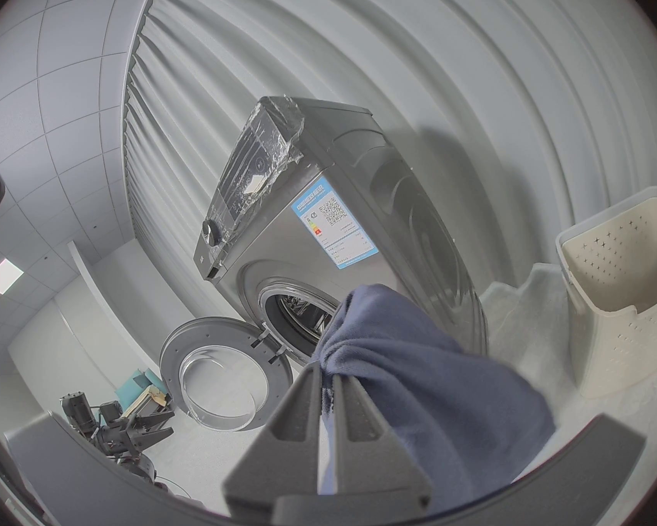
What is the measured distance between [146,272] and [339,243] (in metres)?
4.622

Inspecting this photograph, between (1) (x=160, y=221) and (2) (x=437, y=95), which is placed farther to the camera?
(1) (x=160, y=221)

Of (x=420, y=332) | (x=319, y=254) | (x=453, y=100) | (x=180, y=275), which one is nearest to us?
(x=420, y=332)

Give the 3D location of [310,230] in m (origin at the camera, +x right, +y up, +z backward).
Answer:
(-0.024, 0.044, -0.266)

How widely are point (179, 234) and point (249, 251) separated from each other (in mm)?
1948

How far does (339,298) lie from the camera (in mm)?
334

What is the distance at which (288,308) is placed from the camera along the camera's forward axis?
24.69 inches

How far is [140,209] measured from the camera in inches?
82.80

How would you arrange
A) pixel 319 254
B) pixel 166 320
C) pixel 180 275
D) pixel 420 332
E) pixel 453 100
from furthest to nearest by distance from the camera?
1. pixel 166 320
2. pixel 180 275
3. pixel 453 100
4. pixel 319 254
5. pixel 420 332

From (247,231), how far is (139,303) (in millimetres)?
4341

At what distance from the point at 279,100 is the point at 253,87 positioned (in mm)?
837

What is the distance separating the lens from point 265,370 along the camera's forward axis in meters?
0.577

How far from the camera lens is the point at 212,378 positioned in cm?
53.7

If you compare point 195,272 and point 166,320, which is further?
point 166,320

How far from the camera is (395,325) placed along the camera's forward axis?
0.363 ft

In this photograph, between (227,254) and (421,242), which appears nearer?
(421,242)

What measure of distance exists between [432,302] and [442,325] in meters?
0.047

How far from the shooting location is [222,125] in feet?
2.729

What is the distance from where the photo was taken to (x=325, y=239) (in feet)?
0.860

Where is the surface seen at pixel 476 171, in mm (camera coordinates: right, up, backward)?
(457, 277, -495)

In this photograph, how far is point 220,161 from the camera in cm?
94.8

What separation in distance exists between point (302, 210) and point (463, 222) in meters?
0.675

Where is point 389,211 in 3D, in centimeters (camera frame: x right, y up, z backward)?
(8.7, 7.3, -27.6)
